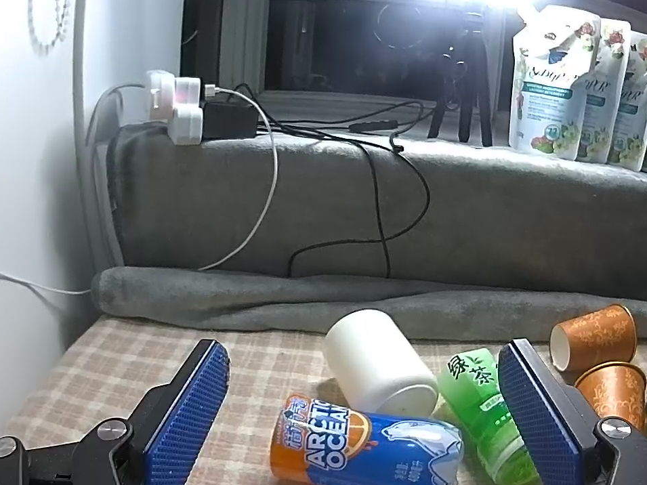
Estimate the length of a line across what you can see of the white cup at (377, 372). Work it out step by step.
True span: about 6.7 cm
Opposite edges: (345, 396), (412, 347)
Span in pixels = sqrt((412 - 345)^2 + (396 - 347)^2) = 83 px
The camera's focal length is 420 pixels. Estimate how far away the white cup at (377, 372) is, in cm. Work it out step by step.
Depth = focal length * true span / span in pixels = 420 * 6.7 / 83 = 33.9 cm
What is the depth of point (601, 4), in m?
1.016
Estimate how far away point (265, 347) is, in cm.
41.1
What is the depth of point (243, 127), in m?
0.434
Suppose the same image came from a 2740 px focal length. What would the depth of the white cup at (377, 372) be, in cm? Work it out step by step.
Depth = focal length * true span / span in pixels = 2740 * 6.7 / 83 = 221.2 cm
